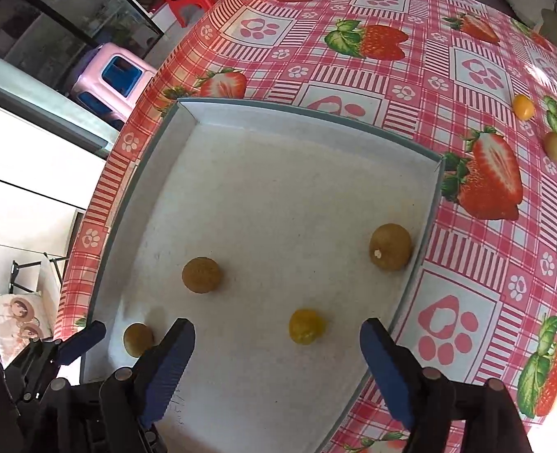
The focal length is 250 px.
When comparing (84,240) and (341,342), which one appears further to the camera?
(84,240)

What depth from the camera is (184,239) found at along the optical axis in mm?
186

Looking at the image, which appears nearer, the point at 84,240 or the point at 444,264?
the point at 444,264

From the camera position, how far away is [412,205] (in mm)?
146

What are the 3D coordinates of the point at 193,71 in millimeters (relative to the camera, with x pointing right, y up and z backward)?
(-85, 162, -214)

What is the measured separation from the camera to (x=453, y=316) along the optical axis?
0.403ft

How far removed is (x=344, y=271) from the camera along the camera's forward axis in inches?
5.85

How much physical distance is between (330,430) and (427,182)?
159mm

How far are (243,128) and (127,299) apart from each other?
17.9 cm

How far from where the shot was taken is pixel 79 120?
839mm

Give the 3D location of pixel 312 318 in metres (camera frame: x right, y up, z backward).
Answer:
(0.019, -0.051, -0.133)

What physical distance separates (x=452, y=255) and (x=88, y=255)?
11.29 inches

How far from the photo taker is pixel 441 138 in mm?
153

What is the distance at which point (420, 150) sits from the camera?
0.407 ft

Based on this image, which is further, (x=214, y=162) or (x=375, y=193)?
(x=214, y=162)

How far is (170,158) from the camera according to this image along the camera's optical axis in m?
0.203

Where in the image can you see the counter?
(467, 78)

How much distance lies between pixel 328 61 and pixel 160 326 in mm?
274
